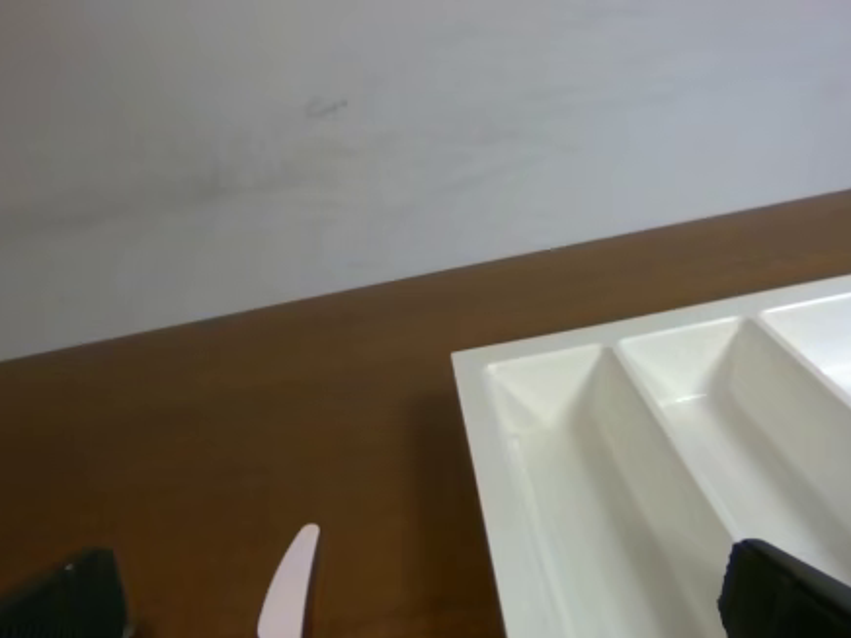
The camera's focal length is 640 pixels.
**Would you need to subtract from the knife at (x=280, y=627)'s x-coordinate to reach the centre's x?**
no

**Seen through the back of a slide of this image, which side holds the knife at (x=280, y=627), right or left?**
right

